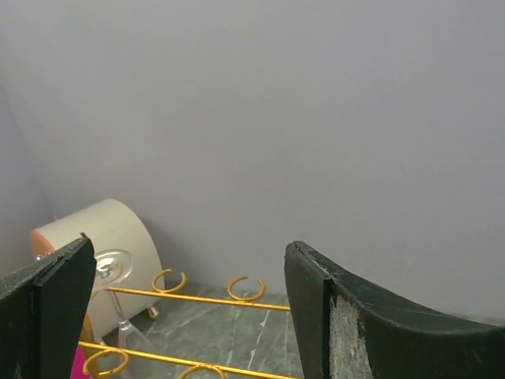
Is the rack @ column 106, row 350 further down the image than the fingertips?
Yes.
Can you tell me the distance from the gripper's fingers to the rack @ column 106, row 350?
8.7 in.
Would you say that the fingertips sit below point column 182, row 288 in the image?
No.
